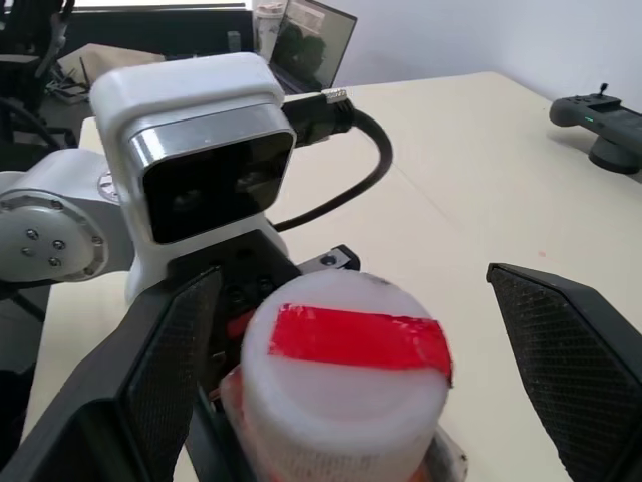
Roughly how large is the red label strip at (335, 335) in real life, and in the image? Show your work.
Real size ≈ 3.7 cm
Edges: (275, 327), (448, 350)
Size in pixels = sqrt((448 - 275)^2 + (350 - 327)^2) = 175 px
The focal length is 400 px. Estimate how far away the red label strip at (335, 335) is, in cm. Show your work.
Distance from the camera = focal length * real size / size in pixels = 400 * 3.7 / 175 = 8.5 cm
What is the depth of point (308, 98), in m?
0.127
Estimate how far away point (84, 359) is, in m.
0.064
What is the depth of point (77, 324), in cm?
31.1
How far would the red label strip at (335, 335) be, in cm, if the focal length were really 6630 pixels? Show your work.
Distance from the camera = focal length * real size / size in pixels = 6630 * 3.7 / 175 = 140.2 cm
